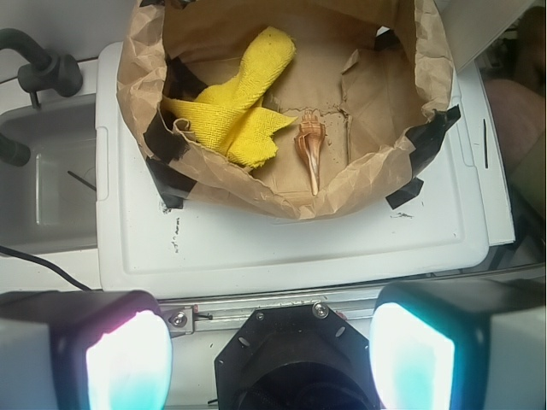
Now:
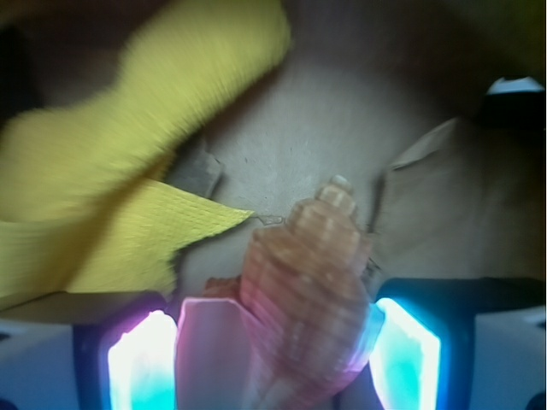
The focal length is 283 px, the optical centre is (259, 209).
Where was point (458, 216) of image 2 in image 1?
[378, 88]
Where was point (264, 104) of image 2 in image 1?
[289, 65]
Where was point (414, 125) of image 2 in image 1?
[350, 58]
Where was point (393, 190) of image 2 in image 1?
[347, 84]
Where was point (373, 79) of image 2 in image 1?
[328, 45]
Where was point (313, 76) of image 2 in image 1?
[305, 50]
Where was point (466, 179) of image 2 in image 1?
[376, 73]
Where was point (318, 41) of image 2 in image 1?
[303, 36]
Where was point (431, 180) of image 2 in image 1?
[362, 77]
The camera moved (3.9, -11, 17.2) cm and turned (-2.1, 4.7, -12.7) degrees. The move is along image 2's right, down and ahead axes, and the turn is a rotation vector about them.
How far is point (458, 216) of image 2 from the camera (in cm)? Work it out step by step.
In image 1: (378, 88)
Lens distortion: too large to triangulate
Depth by eye ≈ 11.6 cm
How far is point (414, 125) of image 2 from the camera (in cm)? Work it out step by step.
In image 1: (350, 58)
Lens distortion: small
With the camera's turn undone = (350, 58) rotated by (2.1, -4.7, 12.7) degrees = (358, 70)
Shift in x = 358 - 414 = -56 px
Pixels from centre = 358 - 259 = 99 px
Depth = (focal length · move right - pixels from centre · move ahead) / shift = (283 · 3.9 - 99 · 17.2) / (-56) = (1103.7 - 1702.8) / (-56) = -599.1 / (-56) = 10.7 cm
